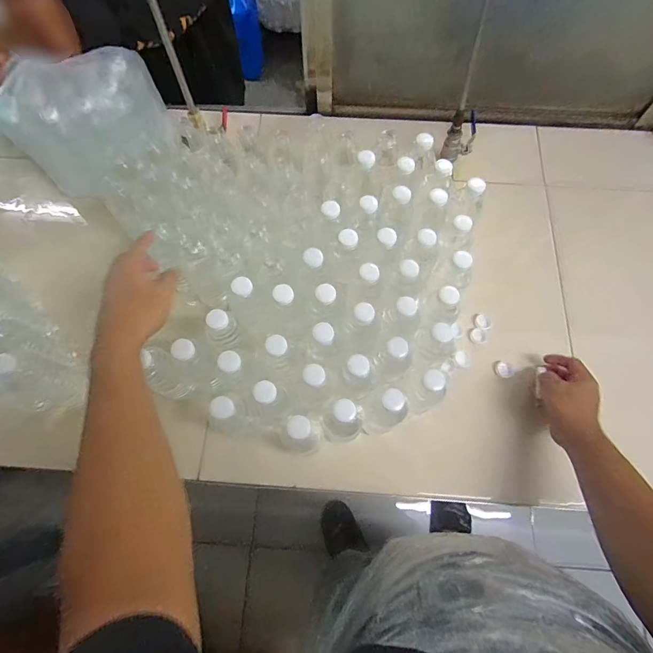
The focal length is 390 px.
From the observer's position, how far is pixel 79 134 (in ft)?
2.256

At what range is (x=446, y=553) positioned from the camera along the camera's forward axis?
14.65 inches

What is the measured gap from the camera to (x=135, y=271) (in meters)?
0.431

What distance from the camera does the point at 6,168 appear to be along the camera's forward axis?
875 millimetres

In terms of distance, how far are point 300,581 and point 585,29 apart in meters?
1.711

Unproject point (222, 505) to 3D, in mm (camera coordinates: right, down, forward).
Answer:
(-364, 624, 1358)

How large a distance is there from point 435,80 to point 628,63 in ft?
1.378

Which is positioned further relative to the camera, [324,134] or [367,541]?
[367,541]

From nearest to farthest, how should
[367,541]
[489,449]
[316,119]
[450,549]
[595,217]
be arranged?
[450,549]
[316,119]
[489,449]
[595,217]
[367,541]

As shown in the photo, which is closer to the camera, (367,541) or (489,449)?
(489,449)

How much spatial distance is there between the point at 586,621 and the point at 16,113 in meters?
0.971

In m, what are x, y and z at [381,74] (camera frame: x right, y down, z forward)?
(0.114, -0.528, 0.816)

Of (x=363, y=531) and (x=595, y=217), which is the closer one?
(x=595, y=217)

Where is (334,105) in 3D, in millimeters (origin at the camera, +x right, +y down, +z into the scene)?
(17, -494, 873)

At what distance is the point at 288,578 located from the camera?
4.338 ft

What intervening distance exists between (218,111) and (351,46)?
30.4 cm

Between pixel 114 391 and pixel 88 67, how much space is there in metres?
0.616

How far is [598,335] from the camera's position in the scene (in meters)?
1.011

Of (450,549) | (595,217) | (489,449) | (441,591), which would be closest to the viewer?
(441,591)

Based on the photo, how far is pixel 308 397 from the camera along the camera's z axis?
0.553m

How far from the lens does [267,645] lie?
1.263m

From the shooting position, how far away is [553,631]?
28.0 centimetres
